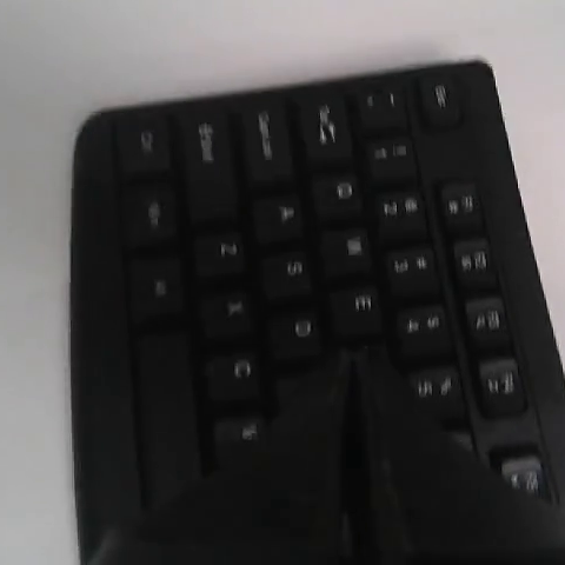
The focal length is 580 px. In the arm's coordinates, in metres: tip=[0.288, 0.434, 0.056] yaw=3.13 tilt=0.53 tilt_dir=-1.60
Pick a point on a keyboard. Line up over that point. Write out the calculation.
Keyboard: at (171, 296)
Going straight down, the gripper lands at: (342, 399)
Error right in the picture ≈ -0.052 m
Error up in the picture ≈ 0.030 m
Picture right, in the arm's axes = (cos(yaw), sin(yaw)) = (cos(3.13), sin(3.13)) = (-1.000, 0.012)
Picture up, in the arm's axes = (-sin(yaw), cos(yaw)) = (-0.012, -1.000)
Move = error right · picture right + error up · picture up = -0.052 · (-1.000, 0.012) + 0.030 · (-0.012, -1.000) = (0.052, -0.031) m
Goal = tip + move = (0.288, 0.434) + (0.052, -0.031) = (0.340, 0.403) m
Length of the move = √(0.052² + (-0.031)²) = 0.061 m
Lined up already (within 0.02 m)? 0.061 ≥ 0.02, so no
